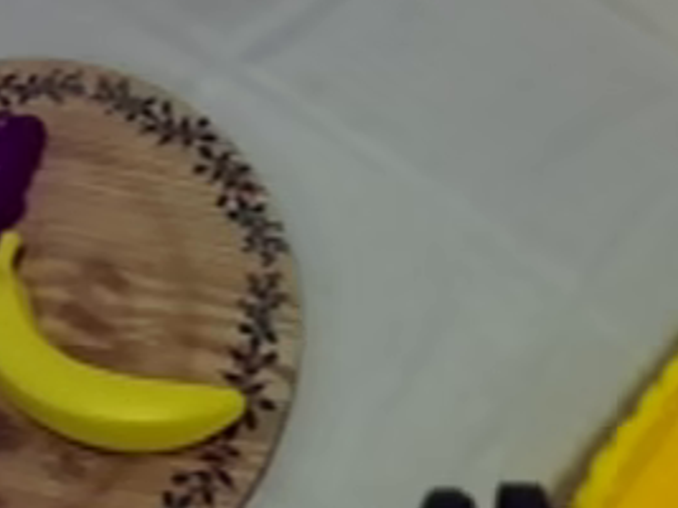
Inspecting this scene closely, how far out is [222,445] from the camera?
0.41 meters

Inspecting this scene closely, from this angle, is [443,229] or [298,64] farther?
[298,64]

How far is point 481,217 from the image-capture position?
49.8cm

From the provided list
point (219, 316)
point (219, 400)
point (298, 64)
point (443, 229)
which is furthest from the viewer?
point (298, 64)

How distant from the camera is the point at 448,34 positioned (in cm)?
55.9

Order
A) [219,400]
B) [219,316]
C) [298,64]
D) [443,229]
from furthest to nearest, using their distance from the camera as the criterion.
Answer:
[298,64], [443,229], [219,316], [219,400]

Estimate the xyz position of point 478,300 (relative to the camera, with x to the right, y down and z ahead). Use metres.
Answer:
(0.067, 0.023, 0.473)

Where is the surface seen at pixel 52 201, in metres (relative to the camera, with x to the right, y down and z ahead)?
(-0.144, -0.027, 0.478)

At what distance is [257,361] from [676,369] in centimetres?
18.4

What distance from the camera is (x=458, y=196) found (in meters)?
0.50

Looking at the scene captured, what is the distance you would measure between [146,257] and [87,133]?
80mm

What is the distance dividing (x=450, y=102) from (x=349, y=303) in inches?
5.41

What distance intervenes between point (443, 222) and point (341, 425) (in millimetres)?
120

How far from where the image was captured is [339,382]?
44.4 centimetres

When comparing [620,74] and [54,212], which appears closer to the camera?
[54,212]

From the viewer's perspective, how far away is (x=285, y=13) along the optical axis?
55.6 centimetres

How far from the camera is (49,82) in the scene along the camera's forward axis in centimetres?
50.7

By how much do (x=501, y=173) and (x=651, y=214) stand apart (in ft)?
0.28

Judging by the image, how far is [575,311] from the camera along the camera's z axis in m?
0.47

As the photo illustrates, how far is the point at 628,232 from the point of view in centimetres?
50.3

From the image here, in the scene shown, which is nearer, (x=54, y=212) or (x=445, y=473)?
(x=445, y=473)

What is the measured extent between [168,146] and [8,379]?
0.495ft

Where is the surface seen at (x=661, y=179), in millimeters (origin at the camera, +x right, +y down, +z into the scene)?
(176, -43, 524)
